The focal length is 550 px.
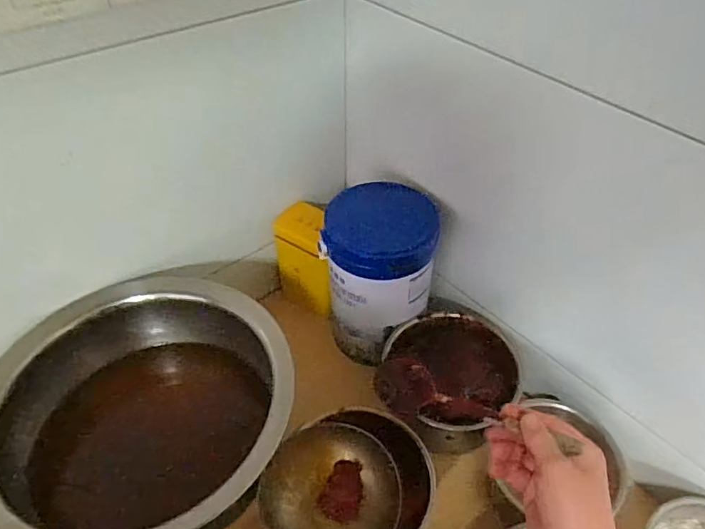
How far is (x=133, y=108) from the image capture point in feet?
1.930

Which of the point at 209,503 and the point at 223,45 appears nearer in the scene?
the point at 209,503

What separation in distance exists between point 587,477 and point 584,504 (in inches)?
0.73

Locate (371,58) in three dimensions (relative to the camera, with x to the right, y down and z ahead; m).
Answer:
(0.023, -0.248, 0.661)

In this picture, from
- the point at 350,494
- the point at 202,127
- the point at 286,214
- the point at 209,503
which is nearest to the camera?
the point at 209,503

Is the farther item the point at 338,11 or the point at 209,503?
the point at 338,11

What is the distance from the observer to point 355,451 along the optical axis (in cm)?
52.6

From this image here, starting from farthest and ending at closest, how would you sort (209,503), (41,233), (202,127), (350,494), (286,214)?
(286,214)
(202,127)
(41,233)
(350,494)
(209,503)

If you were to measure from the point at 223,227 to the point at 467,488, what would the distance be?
420 mm

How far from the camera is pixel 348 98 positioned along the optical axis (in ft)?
2.282

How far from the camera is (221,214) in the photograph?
0.691m

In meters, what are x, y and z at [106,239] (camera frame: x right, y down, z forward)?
(-0.274, -0.029, 0.629)

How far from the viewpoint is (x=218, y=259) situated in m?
0.706

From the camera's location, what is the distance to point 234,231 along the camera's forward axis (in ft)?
2.317

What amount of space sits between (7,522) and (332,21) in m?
0.570

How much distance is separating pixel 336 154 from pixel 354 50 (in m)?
0.134

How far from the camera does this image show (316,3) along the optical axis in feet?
2.024

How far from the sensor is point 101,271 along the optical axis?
2.082 ft

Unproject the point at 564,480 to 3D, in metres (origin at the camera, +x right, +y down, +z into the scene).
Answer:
(0.151, 0.154, 0.387)

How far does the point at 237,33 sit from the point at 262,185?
181 millimetres

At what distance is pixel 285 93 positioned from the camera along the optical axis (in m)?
0.662

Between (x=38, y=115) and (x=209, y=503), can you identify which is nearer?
(x=209, y=503)

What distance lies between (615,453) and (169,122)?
1.931 ft
